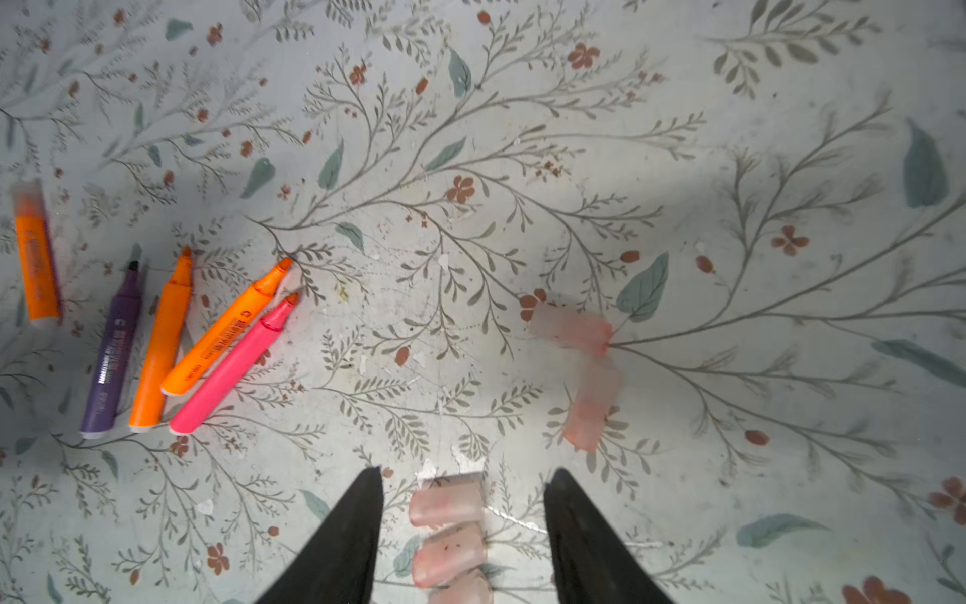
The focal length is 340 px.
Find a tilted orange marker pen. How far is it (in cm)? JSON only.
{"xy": [219, 340], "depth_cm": 21.8}
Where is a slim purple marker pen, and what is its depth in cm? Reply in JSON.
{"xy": [112, 355], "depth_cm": 24.7}
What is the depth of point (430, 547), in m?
0.17
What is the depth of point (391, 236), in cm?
20.1
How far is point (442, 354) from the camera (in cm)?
18.5
